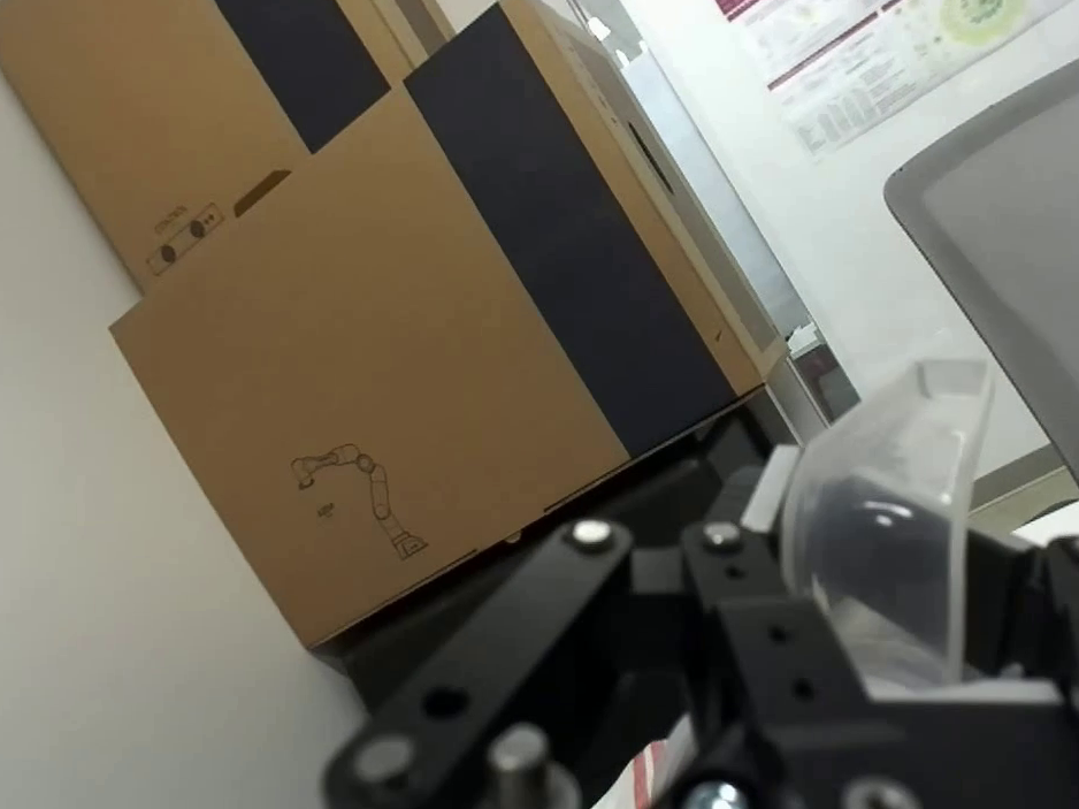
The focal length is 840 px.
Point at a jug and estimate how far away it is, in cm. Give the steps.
Location: (884, 563)
Endpoints: (783, 508), (967, 527)
Apparent size = √((967 − 783)² + (527 − 508)²) = 185 px
True size ≈ 3.0 cm
Distance from the camera = focal length × true size ÷ apparent size = 840 × 3.0 ÷ 185 = 13.6 cm
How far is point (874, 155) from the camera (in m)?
3.408
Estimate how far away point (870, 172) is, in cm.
342.4
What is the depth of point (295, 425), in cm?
115.8
